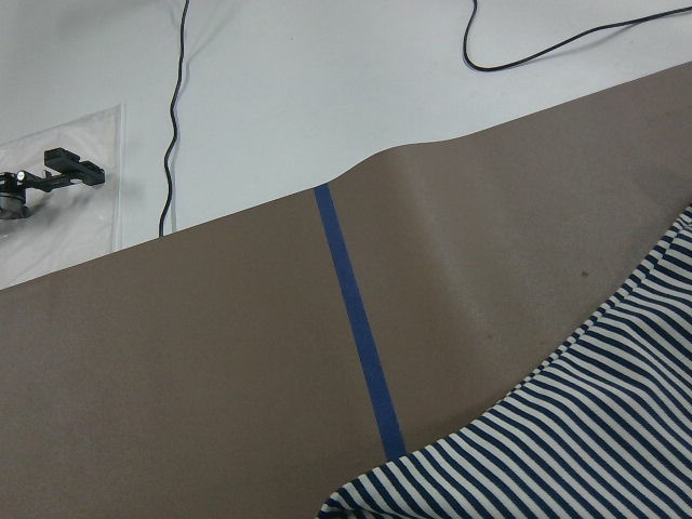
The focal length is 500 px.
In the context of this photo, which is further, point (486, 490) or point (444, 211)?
point (444, 211)

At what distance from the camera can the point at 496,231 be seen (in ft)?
0.94

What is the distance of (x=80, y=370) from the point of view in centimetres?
30.1

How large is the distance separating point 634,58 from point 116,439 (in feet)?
1.74

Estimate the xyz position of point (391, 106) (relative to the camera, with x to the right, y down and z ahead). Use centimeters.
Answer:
(4.6, -15.7, 50.6)

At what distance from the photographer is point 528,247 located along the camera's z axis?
279mm

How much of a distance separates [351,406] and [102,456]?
13.9 centimetres

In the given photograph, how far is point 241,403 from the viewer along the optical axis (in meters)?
0.27

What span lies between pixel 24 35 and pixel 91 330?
64.5 cm

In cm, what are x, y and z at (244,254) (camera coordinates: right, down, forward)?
(-6.4, -0.5, 31.8)

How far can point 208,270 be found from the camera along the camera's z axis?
1.043 feet

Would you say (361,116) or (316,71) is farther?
(316,71)

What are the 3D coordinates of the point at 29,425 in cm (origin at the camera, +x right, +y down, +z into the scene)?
(-18.4, 9.4, 29.0)

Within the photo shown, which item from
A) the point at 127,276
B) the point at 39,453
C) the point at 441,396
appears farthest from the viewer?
the point at 127,276

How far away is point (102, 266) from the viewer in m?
0.34

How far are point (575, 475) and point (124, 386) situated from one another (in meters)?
0.24

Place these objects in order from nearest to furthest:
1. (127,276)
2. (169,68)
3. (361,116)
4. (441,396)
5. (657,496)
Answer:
(657,496) < (441,396) < (127,276) < (361,116) < (169,68)

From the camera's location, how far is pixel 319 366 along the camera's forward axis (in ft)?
0.89

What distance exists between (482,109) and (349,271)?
271mm

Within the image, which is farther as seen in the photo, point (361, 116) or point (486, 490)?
point (361, 116)

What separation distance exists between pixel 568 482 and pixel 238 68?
543mm

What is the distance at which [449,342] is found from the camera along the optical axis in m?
0.26

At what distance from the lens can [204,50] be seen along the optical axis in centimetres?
62.1
